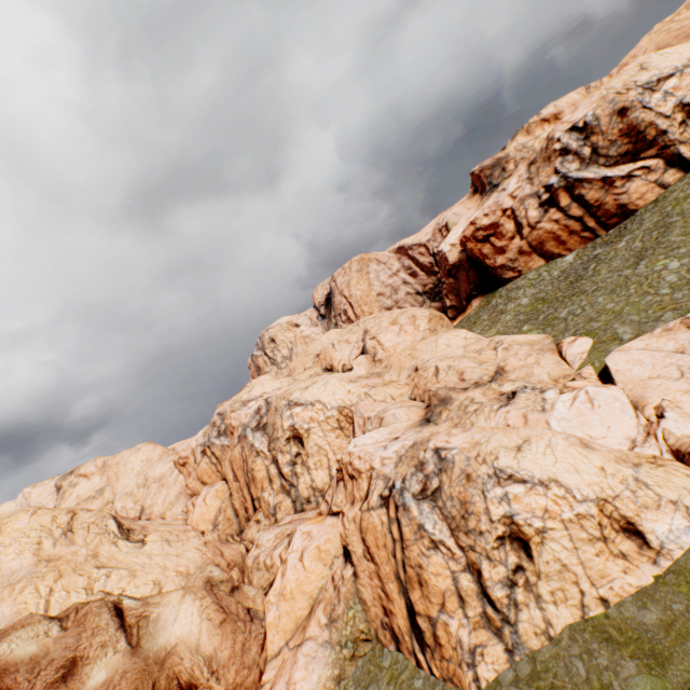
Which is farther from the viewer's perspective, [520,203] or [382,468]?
[520,203]

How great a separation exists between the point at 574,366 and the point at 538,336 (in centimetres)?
722

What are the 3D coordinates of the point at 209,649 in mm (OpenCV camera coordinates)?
(-7219, 16249, 18406)

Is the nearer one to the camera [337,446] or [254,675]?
[254,675]

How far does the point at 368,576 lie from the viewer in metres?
19.7

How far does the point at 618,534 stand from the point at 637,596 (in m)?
2.12

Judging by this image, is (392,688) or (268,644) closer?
(392,688)

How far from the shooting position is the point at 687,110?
3631cm

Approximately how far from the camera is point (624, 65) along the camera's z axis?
178 ft

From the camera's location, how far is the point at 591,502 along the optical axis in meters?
14.4

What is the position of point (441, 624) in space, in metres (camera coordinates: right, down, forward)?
(4.31, 12.50, 15.41)

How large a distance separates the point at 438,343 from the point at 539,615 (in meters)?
30.0

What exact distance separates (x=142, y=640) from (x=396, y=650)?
12.9 meters

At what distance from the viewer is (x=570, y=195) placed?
4206 centimetres

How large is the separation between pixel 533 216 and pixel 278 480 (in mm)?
46032

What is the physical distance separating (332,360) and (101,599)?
134 ft

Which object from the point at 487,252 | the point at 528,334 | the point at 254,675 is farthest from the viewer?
the point at 487,252

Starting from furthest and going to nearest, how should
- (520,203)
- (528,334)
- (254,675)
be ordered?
(520,203)
(528,334)
(254,675)

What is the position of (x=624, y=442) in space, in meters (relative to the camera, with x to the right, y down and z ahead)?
(14.61, 5.10, 18.02)

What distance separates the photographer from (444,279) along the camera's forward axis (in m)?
65.5

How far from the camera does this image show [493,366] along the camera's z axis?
30.5 meters

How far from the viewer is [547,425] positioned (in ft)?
65.1

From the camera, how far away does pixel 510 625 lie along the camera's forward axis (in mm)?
14297
